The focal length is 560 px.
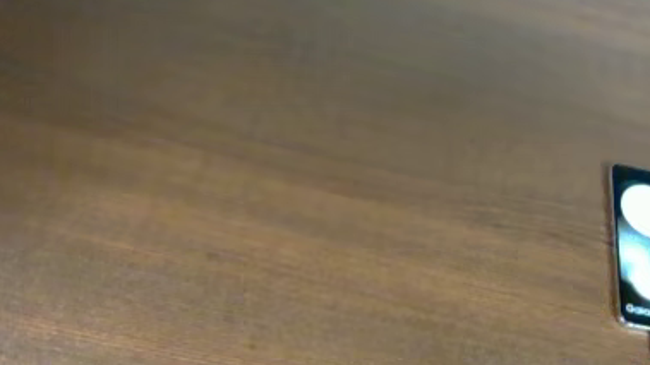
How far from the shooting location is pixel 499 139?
539 mm

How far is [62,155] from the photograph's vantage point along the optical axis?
1.602 ft

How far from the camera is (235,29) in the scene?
58.6cm

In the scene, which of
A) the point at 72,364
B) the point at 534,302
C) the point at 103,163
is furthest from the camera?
the point at 103,163

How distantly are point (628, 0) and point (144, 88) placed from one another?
568 mm

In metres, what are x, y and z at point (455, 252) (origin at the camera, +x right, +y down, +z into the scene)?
(0.111, 0.060, 0.468)

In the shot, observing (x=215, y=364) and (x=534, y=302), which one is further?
(x=534, y=302)

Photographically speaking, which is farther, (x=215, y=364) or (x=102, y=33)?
(x=102, y=33)

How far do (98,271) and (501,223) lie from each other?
1.107 ft

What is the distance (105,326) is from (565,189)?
0.414 m

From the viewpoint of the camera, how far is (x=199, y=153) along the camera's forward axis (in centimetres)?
50.1

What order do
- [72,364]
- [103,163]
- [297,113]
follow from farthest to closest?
[297,113], [103,163], [72,364]

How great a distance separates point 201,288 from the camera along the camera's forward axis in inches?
17.05

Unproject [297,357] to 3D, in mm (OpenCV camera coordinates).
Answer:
(-20, 131, 410)

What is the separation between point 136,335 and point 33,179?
0.166 metres

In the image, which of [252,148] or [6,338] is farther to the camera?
[252,148]

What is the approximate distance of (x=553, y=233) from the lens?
486mm

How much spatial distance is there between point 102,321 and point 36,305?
50 mm

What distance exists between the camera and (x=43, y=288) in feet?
1.388

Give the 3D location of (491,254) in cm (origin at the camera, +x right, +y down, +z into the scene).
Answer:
(14.3, 6.2, 47.0)

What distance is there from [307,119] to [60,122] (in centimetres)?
21.8

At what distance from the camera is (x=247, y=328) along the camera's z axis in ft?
1.375

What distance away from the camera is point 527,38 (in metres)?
0.619
